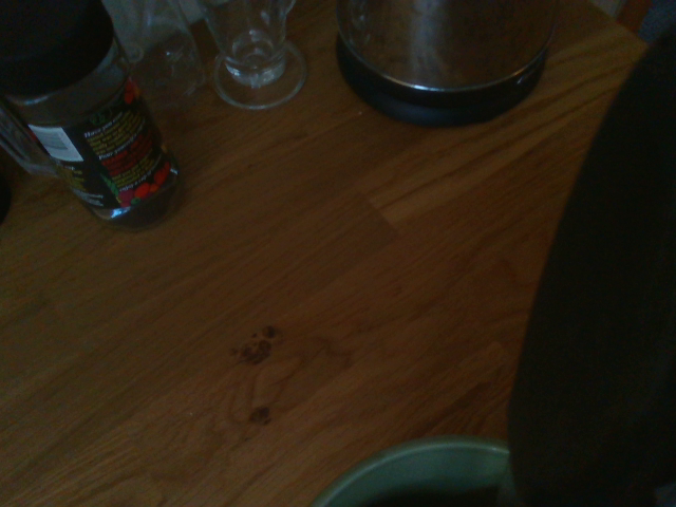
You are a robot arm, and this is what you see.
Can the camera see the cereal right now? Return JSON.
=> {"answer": false}
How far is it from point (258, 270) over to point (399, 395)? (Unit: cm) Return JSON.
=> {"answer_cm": 11.9}
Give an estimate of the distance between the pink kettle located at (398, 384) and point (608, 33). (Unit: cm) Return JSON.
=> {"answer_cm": null}
